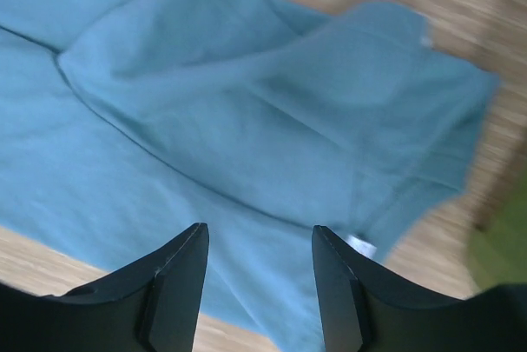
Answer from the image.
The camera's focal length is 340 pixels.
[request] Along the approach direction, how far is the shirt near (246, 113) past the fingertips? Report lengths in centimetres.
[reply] That'd be 11.3 centimetres.
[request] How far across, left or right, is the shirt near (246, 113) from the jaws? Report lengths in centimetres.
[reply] Around 1.1 centimetres left.
